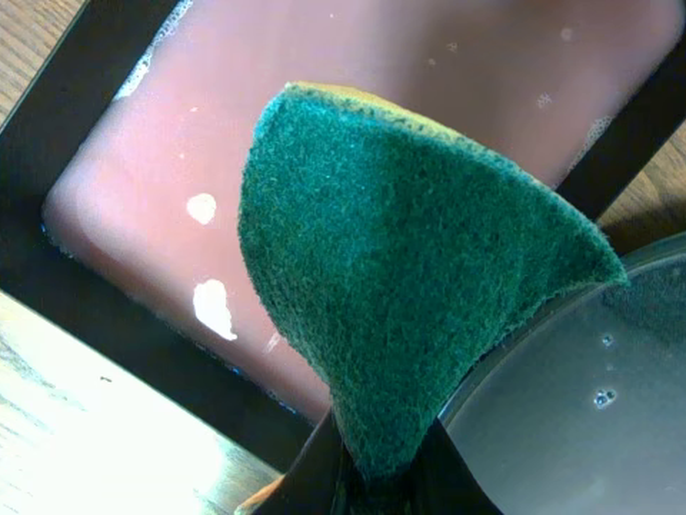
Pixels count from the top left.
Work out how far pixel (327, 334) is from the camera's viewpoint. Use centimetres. 7.0 centimetres
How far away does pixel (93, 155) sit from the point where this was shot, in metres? 0.204 metres
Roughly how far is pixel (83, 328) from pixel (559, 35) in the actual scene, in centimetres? 23.0 centimetres
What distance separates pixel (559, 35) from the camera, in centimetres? 19.2 centimetres
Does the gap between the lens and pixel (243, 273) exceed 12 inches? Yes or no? No
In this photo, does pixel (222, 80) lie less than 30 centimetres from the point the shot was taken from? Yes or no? Yes
